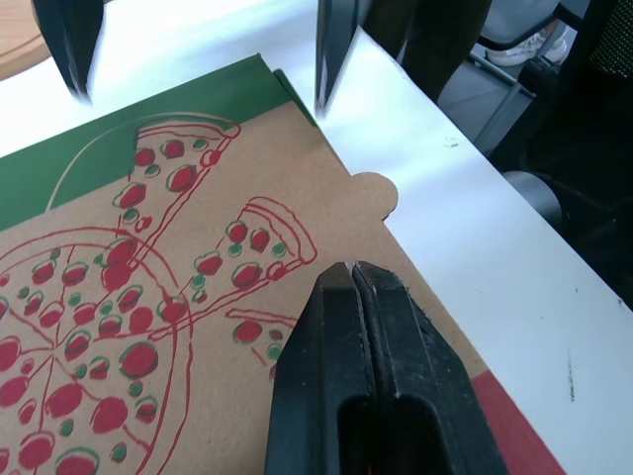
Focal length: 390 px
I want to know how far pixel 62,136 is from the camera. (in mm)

171 mm, roughly.

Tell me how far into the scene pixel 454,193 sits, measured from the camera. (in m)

Close to 0.118 m.

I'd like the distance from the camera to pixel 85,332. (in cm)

It's about 11.5 cm away.

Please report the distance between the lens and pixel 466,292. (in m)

Around 0.100 m.

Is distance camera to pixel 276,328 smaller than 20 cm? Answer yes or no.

Yes.

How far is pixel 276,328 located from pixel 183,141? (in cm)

~9.0 cm

